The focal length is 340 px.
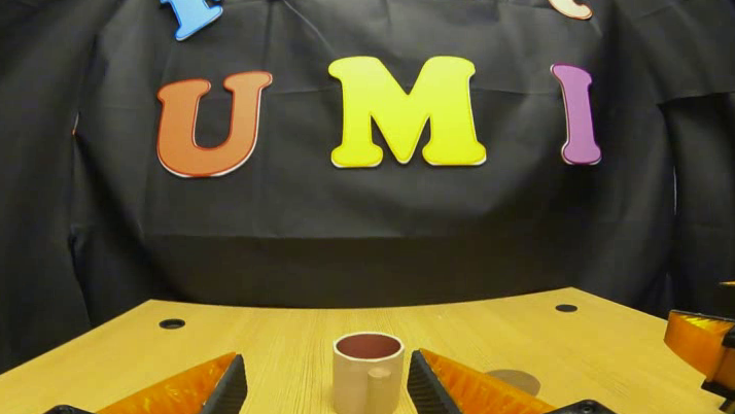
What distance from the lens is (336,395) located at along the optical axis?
0.935 feet

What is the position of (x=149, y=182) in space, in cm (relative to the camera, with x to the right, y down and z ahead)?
(-49.2, -7.0, 63.1)

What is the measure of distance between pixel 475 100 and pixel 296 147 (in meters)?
0.42

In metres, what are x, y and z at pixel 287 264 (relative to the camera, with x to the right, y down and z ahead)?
(-0.162, 0.132, 0.648)

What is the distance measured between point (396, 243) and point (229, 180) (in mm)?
383

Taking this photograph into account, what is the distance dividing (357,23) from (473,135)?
1.385ft

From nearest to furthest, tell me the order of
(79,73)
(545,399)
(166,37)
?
(545,399)
(79,73)
(166,37)

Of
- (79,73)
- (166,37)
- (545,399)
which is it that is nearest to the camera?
(545,399)

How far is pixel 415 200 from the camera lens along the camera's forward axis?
26.16 inches

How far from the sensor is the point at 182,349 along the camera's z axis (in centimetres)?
39.0

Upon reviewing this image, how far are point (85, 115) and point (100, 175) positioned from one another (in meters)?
0.19

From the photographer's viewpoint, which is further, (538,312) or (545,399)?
(538,312)

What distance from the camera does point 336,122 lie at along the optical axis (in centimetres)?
68.7

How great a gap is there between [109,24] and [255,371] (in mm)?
1071

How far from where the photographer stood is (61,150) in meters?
0.52

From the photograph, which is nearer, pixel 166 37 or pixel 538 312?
pixel 538 312

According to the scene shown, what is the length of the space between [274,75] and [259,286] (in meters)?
0.54

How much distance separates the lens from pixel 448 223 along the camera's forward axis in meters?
0.67

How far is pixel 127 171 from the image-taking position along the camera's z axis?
0.61 meters

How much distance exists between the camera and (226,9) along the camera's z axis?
69.6 cm

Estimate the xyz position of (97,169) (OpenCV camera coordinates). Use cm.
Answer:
(-63.0, -11.4, 58.0)

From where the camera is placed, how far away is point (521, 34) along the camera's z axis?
736 millimetres
